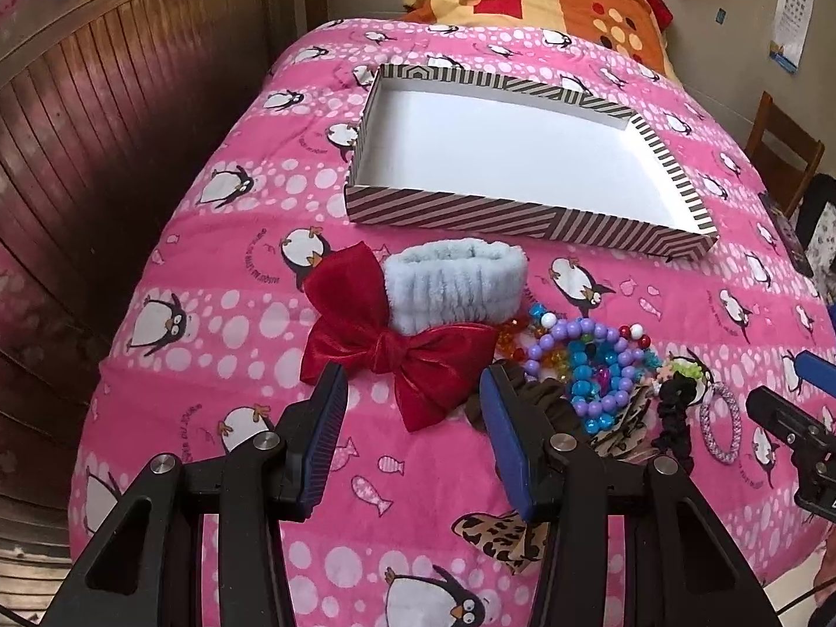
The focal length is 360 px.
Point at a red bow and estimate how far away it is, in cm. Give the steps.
Location: (437, 367)
Endpoints: (305, 294), (466, 398)
Span in pixels = √((466 − 305)² + (398 − 294)²) = 192 px
Physical span ≈ 10.3 cm
Distance = focal length × physical span ÷ span in pixels = 360 × 10.3 ÷ 192 = 19.3 cm
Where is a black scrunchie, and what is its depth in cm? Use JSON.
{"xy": [677, 393], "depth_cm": 17.3}
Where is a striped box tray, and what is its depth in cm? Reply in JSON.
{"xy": [453, 149], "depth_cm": 31.4}
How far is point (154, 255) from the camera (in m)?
0.234
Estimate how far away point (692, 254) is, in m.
0.256
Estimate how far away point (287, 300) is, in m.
0.217
